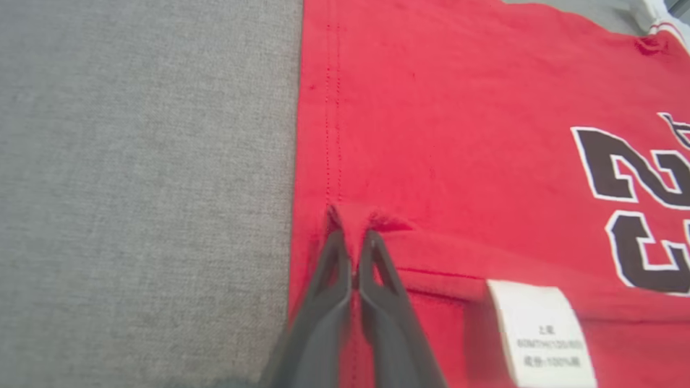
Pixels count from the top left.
(1) I'm trying to figure out if point (341, 126) or point (69, 207) is closer to the camera. Which?
1) point (341, 126)
2) point (69, 207)
Solution: 2)
(2) Where along the depth axis is point (216, 269), counting from the camera?
1) 6.5 cm
2) 12.1 cm
Solution: 2)
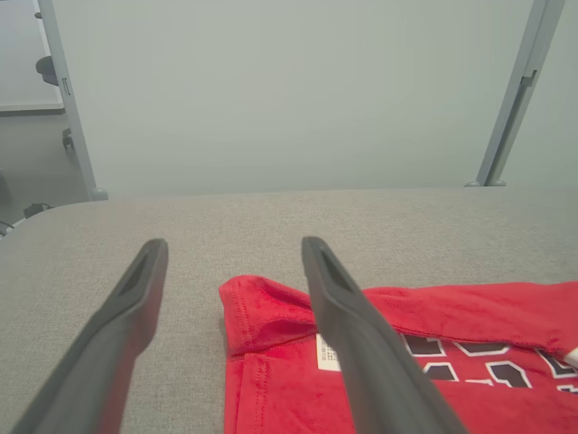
(3) I'm trying to figure out if point (478, 14) or point (393, 345) is closer to the camera. Which?
1) point (393, 345)
2) point (478, 14)
Solution: 1)
(4) Where along the depth axis is point (258, 221), counting from the camera?
1) 20.7 cm
2) 43.9 cm
Solution: 2)
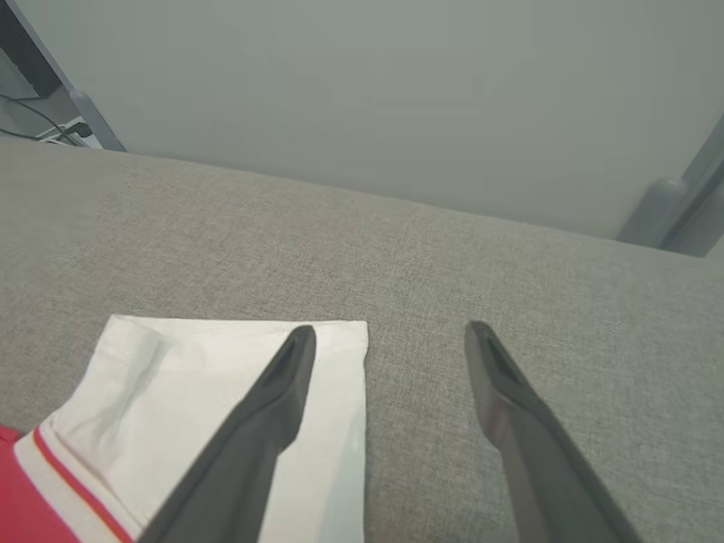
(5) I'm trying to figure out if point (62, 506) or point (249, 456) is closer to the camera. Which?
1) point (62, 506)
2) point (249, 456)
Solution: 2)
(6) Where along the depth axis is point (216, 415), counting from the camera?
1) 11.5 cm
2) 25.3 cm
3) 17.0 cm
Solution: 3)
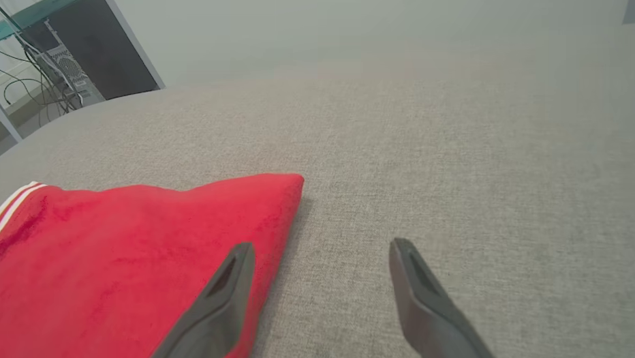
(7) I'm trying to figure out if point (589, 249) or point (216, 38) is closer to the camera. Which?
1) point (216, 38)
2) point (589, 249)
Solution: 2)
(8) Where along the depth axis is point (105, 323), counting from the camera?
1) 14.8 cm
2) 22.4 cm
Solution: 1)
